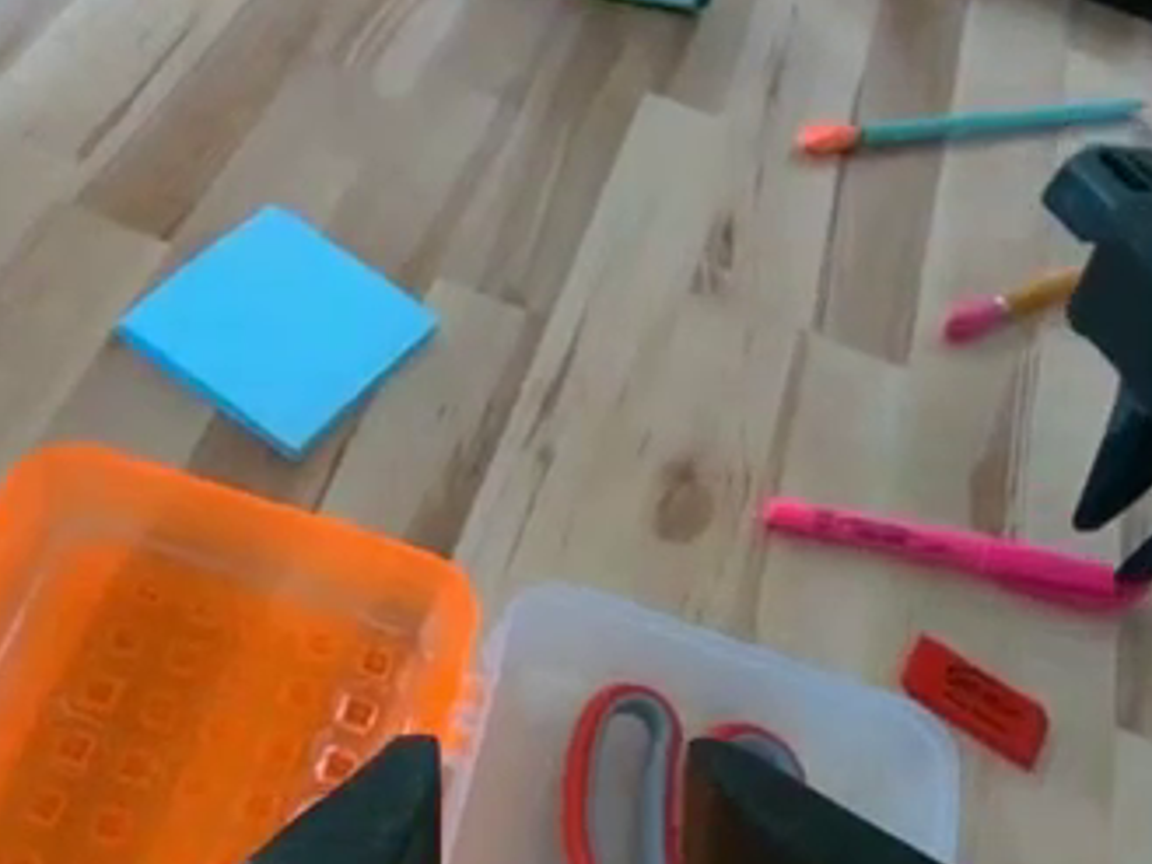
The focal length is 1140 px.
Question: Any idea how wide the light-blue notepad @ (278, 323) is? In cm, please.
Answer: 7.8 cm

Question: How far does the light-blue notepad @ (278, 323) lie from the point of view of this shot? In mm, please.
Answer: 383 mm

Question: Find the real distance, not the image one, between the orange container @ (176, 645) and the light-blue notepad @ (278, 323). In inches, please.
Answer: 4.9 in

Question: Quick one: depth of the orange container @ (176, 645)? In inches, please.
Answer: 12.7 in

